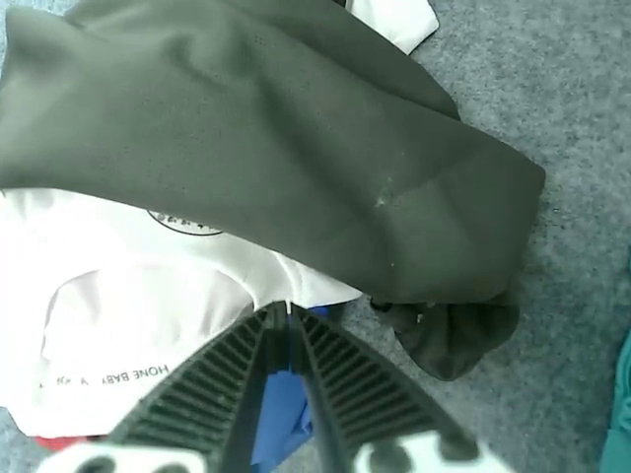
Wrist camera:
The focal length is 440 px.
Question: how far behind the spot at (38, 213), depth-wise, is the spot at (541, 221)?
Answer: 0.073 m

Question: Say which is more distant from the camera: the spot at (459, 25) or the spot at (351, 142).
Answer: The spot at (459, 25)

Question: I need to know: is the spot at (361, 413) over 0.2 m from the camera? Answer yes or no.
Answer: No

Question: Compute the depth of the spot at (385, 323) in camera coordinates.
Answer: 0.220 m

